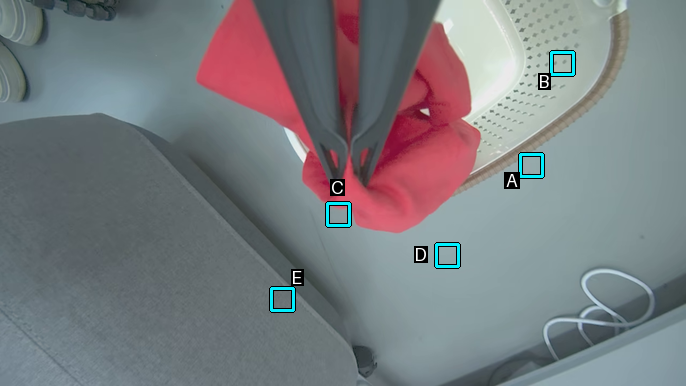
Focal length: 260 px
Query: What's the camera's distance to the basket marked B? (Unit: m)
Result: around 0.262 metres
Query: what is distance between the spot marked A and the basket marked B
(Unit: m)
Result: around 0.168 metres
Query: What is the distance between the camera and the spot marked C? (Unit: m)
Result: around 0.479 metres
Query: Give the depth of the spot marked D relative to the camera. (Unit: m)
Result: around 0.470 metres
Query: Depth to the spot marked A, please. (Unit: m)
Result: around 0.392 metres
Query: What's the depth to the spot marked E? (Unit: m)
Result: around 0.375 metres
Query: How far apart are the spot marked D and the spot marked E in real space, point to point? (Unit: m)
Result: around 0.295 metres
